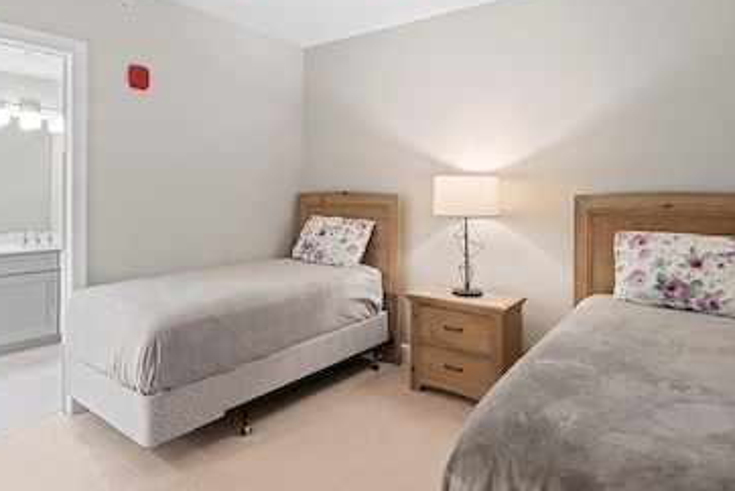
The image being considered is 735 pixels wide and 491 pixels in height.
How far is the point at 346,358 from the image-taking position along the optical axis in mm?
3386

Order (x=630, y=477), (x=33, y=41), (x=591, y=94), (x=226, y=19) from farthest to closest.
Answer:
(x=226, y=19), (x=591, y=94), (x=33, y=41), (x=630, y=477)

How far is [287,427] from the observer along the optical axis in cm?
287

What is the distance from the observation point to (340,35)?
4.00 metres

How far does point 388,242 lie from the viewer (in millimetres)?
3879

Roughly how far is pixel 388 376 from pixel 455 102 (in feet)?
6.55

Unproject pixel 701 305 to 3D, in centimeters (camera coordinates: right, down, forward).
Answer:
(153, 25, 248)

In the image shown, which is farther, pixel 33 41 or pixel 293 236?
pixel 293 236

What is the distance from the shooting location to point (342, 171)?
4212 millimetres

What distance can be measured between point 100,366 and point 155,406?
0.46 m

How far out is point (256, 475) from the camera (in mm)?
2398

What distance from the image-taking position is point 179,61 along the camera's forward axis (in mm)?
3317

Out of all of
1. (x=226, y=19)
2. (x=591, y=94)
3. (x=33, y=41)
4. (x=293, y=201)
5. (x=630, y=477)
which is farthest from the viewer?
(x=293, y=201)

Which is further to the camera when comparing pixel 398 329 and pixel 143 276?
pixel 398 329

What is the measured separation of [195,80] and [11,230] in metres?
2.43

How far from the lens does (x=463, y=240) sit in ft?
11.8

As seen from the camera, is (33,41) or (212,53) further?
(212,53)

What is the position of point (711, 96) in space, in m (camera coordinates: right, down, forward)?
(1.82, -0.82, 2.71)

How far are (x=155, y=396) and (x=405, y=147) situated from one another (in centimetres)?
245

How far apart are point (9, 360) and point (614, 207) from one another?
14.2ft

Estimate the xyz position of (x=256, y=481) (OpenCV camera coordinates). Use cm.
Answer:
(-51, 102, 235)

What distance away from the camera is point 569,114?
10.3 ft

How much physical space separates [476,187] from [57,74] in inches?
157
